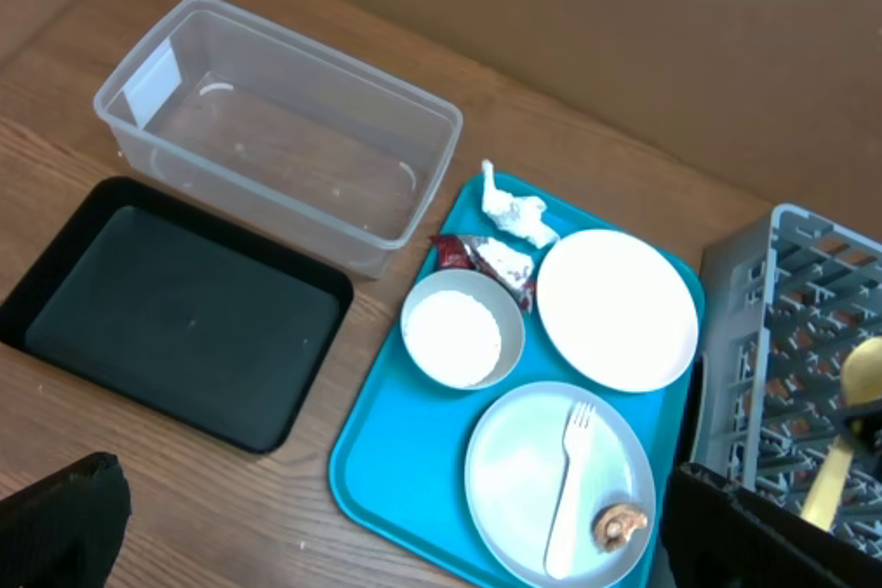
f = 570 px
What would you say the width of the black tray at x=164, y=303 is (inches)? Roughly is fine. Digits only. 7
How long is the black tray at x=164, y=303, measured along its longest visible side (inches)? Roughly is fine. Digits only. 11
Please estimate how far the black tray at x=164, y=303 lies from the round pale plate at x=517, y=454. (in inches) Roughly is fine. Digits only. 14
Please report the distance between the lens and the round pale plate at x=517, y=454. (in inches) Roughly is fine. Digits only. 21
